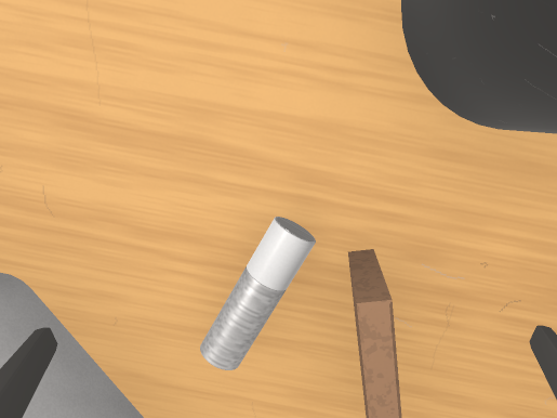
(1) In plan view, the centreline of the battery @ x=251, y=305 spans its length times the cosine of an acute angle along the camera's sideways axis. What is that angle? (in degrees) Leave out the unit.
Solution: 60
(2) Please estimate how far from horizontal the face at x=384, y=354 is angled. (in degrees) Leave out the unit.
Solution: 0
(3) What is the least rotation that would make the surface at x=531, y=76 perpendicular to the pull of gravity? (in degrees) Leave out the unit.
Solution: 90
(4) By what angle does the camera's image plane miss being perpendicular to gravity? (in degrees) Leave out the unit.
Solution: 13
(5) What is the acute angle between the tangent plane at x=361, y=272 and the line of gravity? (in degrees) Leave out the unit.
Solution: 0
